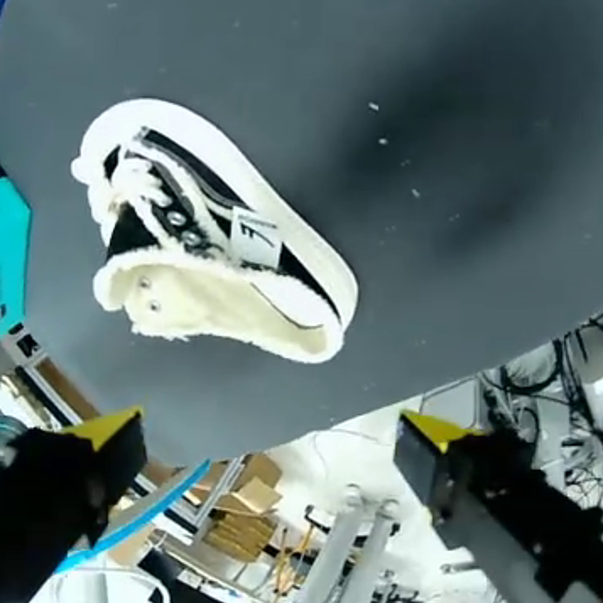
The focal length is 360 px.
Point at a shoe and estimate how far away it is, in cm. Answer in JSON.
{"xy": [211, 254], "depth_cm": 19.4}
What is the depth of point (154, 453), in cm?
65.9
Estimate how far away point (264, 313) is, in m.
0.283
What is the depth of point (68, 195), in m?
0.369
